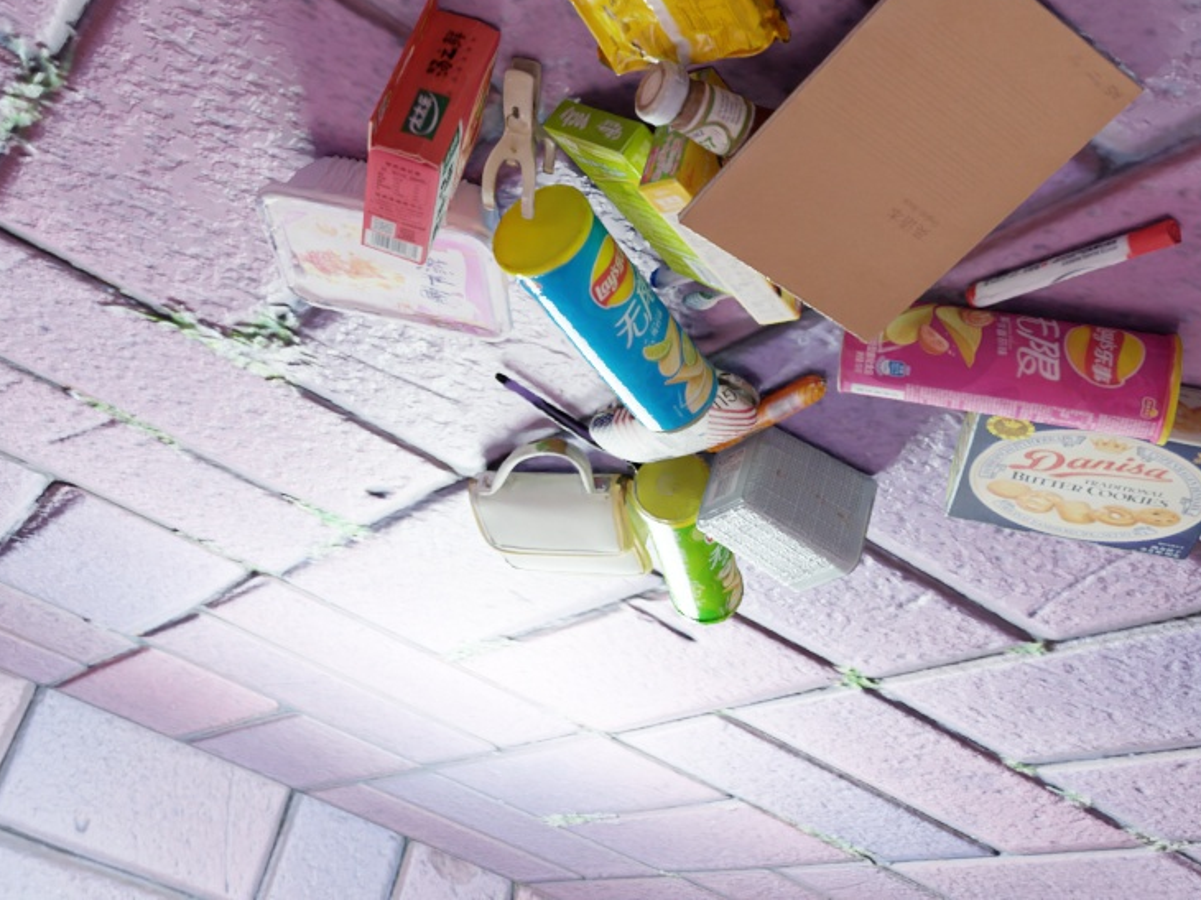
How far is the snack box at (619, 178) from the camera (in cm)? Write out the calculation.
Edges: (559, 103), (724, 287)
Actual span across the view: about 15.4 cm
Span in pixels = sqrt((724 - 559)^2 + (287 - 103)^2) = 247 px
Focal length: about 1510 px
Depth = focal length * actual span / span in pixels = 1510 * 15.4 / 247 = 94.1 cm
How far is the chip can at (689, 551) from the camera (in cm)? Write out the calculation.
Edges: (661, 461), (710, 623)
Actual span across the view: about 15.0 cm
Span in pixels = sqrt((710 - 661)^2 + (623 - 461)^2) = 169 px
Depth = focal length * actual span / span in pixels = 1510 * 15.0 / 169 = 134.0 cm
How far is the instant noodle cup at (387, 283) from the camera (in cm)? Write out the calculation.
Edges: (267, 231), (506, 277)
Actual span across the view: about 17.0 cm
Span in pixels = sqrt((506 - 267)^2 + (277 - 231)^2) = 243 px
Depth = focal length * actual span / span in pixels = 1510 * 17.0 / 243 = 105.6 cm
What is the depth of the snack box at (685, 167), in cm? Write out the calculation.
Edges: (701, 71), (759, 323)
Actual span across the view: about 15.4 cm
Span in pixels = sqrt((759 - 701)^2 + (323 - 71)^2) = 259 px
Depth = focal length * actual span / span in pixels = 1510 * 15.4 / 259 = 89.8 cm
